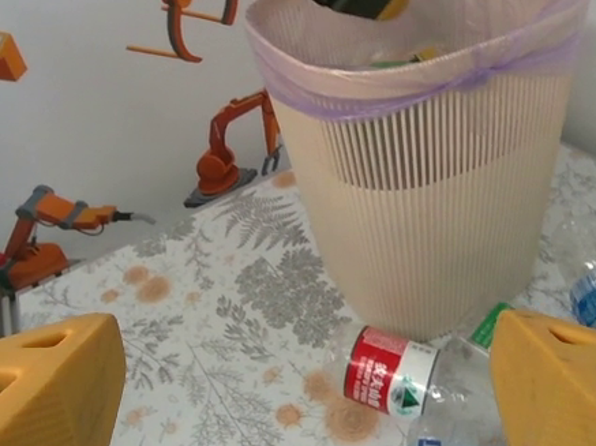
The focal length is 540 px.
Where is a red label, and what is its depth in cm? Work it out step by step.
Pixel: (389, 371)
Edges: (348, 360), (427, 386)
Apparent size = √((427 - 348)² + (386 - 360)²) = 83 px
True size ≈ 6.4 cm
Distance = focal length × true size / apparent size = 540 × 6.4 / 83 = 41.6 cm
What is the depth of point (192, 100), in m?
0.76
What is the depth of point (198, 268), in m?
0.65
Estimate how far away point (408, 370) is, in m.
0.42
